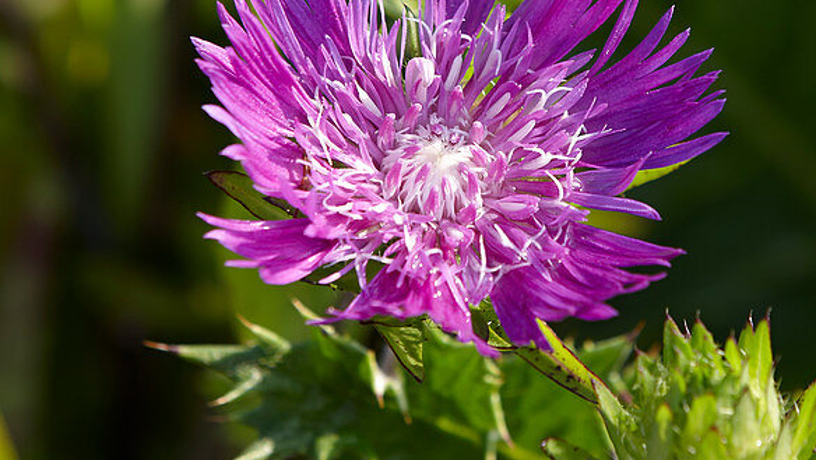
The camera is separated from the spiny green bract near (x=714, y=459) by 23 centimeters.
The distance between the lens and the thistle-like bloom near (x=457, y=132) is 27 centimeters.
